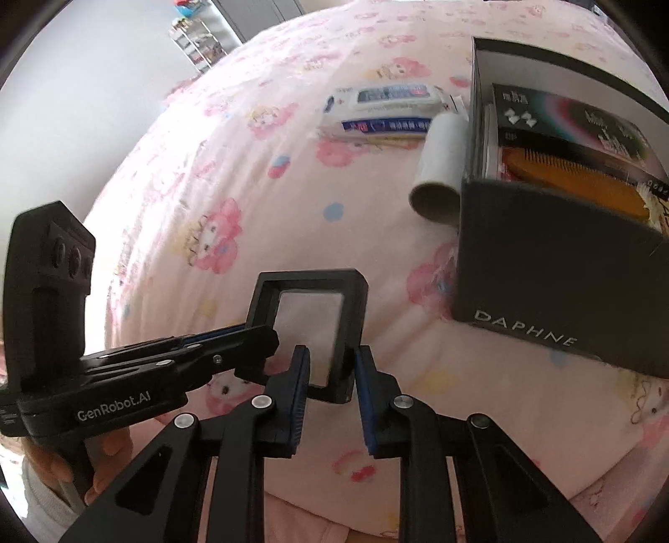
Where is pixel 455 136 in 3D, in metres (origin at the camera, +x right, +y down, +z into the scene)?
(0.095, -0.114, 0.155)

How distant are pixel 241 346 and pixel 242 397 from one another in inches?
2.61

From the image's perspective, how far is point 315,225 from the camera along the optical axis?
198 millimetres

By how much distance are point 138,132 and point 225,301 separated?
2343mm

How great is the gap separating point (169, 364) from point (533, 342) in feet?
0.619

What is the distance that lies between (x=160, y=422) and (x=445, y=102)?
41.9 centimetres

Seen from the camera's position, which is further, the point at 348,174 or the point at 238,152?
the point at 238,152

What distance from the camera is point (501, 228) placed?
6.9 cm

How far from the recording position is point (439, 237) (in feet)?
0.536

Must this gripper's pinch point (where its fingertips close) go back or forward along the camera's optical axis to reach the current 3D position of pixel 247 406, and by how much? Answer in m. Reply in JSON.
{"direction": "back", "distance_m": 0.055}

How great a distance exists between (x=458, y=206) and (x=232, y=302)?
0.183 metres

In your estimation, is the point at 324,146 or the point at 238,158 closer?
the point at 324,146

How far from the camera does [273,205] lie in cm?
22.4

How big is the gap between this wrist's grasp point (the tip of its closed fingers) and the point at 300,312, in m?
0.038

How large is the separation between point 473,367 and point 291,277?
0.395ft

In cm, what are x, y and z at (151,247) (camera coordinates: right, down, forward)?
(-23.1, -5.0, 27.2)

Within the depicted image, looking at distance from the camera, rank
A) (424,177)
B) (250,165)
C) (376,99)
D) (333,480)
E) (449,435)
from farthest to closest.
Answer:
(250,165), (376,99), (424,177), (333,480), (449,435)

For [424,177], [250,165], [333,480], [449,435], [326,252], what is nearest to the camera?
[449,435]

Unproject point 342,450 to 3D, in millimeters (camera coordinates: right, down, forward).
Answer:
(6, 97, 129)

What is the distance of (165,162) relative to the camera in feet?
1.230

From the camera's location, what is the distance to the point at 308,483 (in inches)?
5.02

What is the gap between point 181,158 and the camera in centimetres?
34.8

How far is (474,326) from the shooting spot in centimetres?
13.7

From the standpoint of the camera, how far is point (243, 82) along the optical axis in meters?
0.444

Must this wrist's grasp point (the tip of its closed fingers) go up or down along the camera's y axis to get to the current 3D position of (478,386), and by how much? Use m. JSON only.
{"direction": "down", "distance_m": 0.021}

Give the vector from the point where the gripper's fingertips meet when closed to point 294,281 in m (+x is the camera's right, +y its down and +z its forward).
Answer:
(-0.023, -0.039, 0.022)

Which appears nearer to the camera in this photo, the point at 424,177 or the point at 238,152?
the point at 424,177
